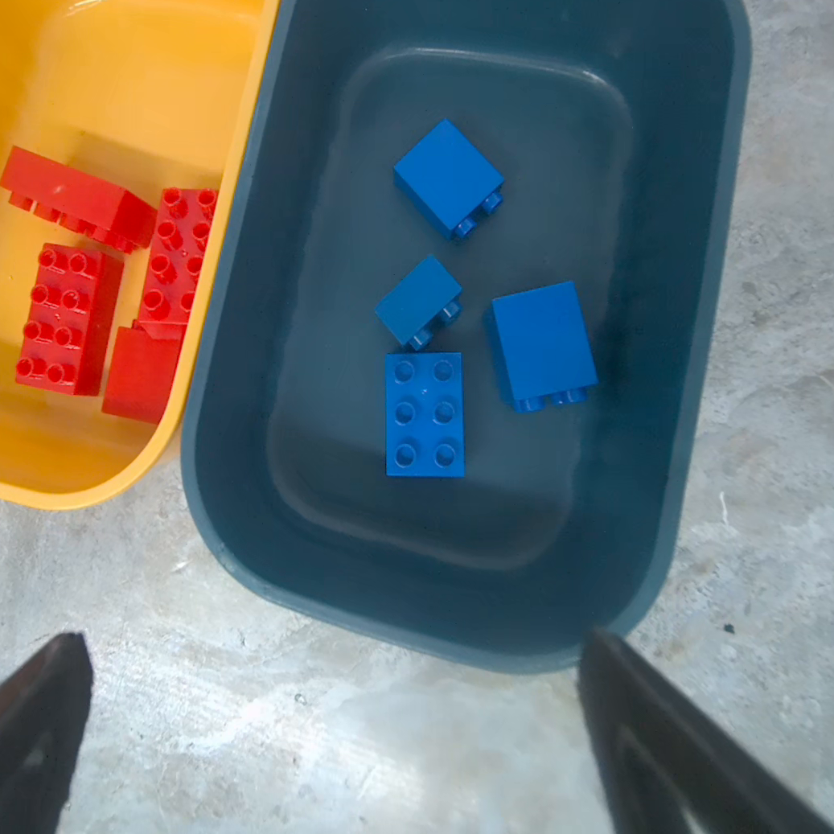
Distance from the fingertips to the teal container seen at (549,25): ten inches.
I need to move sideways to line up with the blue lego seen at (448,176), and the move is two inches right.
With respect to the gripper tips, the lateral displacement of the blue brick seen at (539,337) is three inches right.
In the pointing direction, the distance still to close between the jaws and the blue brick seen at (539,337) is five inches.
